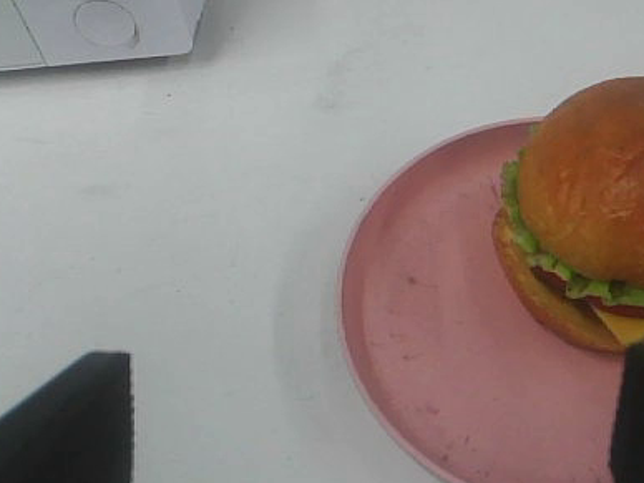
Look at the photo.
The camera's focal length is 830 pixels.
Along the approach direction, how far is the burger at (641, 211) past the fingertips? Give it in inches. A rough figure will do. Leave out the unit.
8
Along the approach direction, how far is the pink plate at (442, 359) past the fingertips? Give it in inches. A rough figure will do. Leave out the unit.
9
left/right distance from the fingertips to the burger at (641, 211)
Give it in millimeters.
108 right
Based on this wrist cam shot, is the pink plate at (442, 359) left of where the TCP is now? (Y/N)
N
